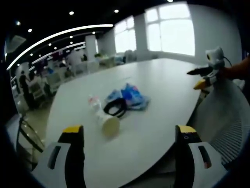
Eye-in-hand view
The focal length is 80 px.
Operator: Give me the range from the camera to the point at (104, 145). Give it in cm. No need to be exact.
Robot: 21
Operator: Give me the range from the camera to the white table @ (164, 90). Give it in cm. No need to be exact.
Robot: 48
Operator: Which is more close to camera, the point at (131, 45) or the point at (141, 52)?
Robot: point at (141, 52)
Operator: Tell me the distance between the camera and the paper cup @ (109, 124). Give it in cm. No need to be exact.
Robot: 23
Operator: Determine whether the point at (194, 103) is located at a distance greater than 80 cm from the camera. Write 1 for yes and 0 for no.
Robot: 0
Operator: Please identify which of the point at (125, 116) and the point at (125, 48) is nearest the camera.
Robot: point at (125, 116)
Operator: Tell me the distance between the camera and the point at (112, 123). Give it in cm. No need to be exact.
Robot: 24
